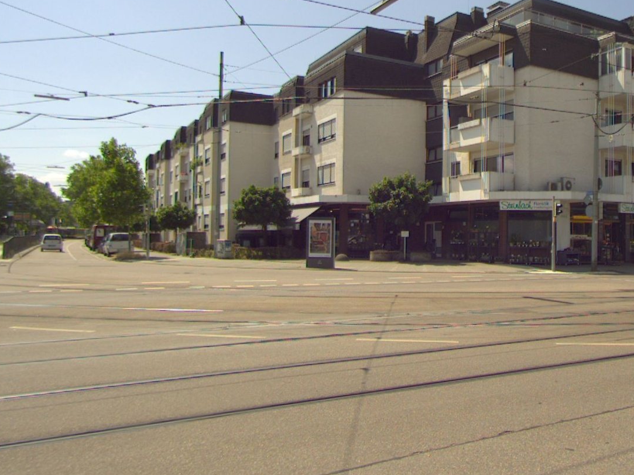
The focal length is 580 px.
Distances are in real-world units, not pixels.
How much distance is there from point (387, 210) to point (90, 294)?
19.6 m

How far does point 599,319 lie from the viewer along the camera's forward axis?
981 centimetres

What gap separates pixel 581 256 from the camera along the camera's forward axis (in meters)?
29.7

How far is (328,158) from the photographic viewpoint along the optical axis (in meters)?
37.3

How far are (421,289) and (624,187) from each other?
65.7 feet

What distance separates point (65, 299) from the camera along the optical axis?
13.2 m

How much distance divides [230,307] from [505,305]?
18.3 ft

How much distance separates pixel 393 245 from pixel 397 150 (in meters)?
7.69

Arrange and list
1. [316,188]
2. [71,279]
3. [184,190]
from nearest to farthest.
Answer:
1. [71,279]
2. [316,188]
3. [184,190]

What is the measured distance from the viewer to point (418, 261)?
28.3 metres

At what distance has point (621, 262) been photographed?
1124 inches

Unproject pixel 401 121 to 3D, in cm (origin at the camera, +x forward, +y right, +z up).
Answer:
(3723, 559, 733)

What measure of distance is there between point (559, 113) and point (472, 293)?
19727 millimetres

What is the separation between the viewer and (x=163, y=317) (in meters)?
10.4

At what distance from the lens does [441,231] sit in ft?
117

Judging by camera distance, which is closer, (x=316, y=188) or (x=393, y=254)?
(x=393, y=254)

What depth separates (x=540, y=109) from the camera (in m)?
29.0

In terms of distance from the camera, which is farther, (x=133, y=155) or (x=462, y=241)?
(x=133, y=155)

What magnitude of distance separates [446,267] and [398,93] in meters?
15.5

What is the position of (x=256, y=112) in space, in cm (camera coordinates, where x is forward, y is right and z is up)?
(4785, -479, 984)

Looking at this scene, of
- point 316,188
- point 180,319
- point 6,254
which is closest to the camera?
point 180,319

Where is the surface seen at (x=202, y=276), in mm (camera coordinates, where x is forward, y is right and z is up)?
(19455, -3611, -1221)

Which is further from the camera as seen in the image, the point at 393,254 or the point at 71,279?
the point at 393,254
